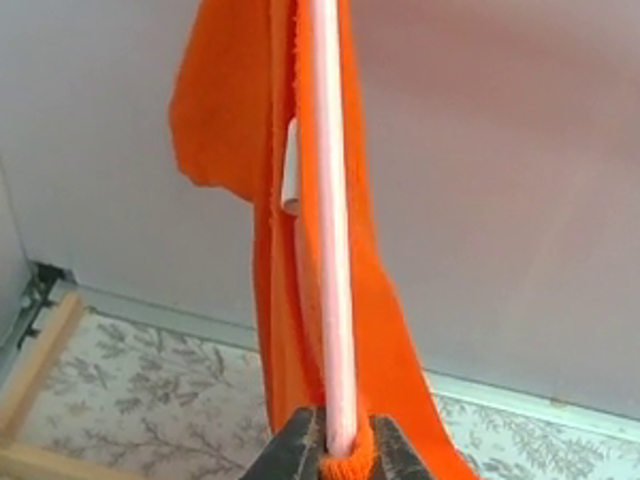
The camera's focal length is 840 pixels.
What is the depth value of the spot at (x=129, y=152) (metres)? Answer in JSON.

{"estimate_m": 0.573}

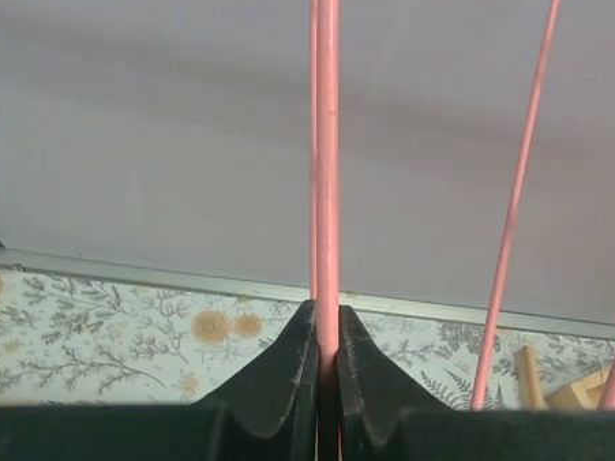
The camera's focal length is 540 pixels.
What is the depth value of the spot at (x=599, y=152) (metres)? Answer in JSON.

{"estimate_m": 0.466}

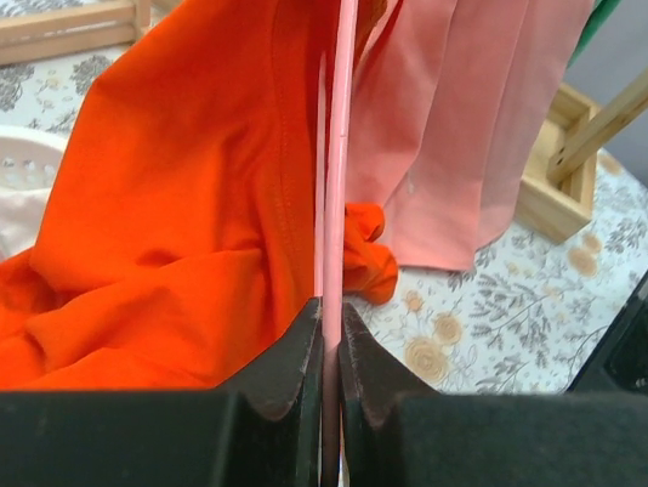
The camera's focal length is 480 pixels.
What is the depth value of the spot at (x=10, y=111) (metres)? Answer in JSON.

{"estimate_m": 0.403}

